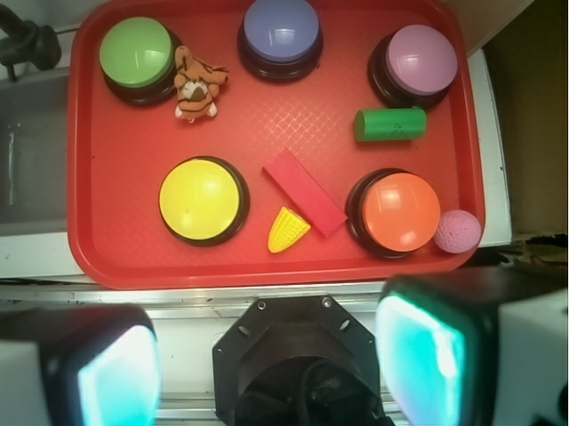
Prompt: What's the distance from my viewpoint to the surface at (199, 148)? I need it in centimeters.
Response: 29.2 cm

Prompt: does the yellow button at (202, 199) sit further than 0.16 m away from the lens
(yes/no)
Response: yes

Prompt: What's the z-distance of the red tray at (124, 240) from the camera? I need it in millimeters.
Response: 284 mm

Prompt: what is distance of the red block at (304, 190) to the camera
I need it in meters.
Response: 0.280 m

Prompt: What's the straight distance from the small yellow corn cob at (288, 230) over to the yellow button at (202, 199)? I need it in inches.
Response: 3.2 in

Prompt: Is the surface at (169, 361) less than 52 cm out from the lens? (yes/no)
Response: yes

